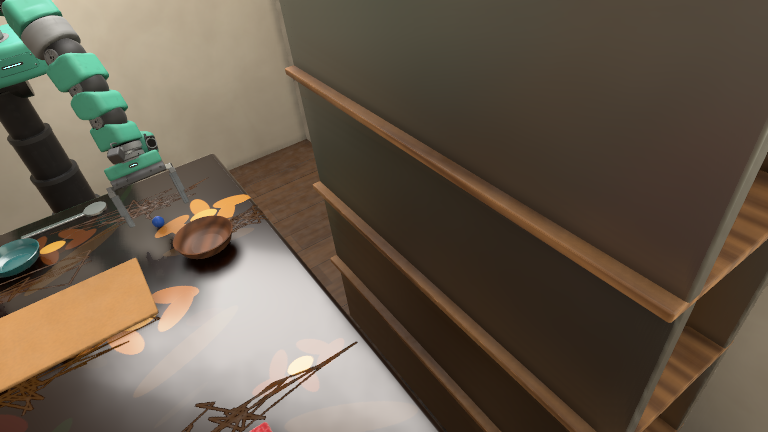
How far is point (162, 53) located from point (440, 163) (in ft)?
6.329

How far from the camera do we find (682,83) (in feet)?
1.374

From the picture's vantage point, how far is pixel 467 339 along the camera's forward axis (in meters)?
1.013

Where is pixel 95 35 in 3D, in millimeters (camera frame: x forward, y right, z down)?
(2017, -1225, -766)

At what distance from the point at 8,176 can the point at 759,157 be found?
2.589 meters

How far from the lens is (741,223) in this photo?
0.597 metres

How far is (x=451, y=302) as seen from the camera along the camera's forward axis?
99.2 cm

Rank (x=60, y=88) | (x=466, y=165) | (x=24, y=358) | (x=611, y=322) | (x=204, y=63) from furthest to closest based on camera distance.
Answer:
(x=204, y=63)
(x=60, y=88)
(x=24, y=358)
(x=466, y=165)
(x=611, y=322)

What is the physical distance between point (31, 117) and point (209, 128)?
1.065 m

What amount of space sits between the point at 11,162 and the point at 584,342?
7.844 ft

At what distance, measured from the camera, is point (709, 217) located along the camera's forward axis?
45.1 centimetres

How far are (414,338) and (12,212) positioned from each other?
2.004 metres

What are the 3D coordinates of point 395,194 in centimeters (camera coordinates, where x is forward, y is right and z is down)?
(100.3, 2.4, -4.5)

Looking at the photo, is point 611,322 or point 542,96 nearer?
point 542,96

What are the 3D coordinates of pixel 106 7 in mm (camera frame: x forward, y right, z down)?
(1992, -1164, -874)

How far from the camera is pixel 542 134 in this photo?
0.583 m

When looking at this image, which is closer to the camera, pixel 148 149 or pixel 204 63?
pixel 148 149

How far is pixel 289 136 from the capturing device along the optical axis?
9.148 feet

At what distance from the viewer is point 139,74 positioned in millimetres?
2183

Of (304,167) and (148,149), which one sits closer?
(148,149)

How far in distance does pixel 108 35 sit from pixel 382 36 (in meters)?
1.791

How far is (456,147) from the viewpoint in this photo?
2.446 ft

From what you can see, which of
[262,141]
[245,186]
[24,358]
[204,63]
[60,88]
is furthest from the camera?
[262,141]
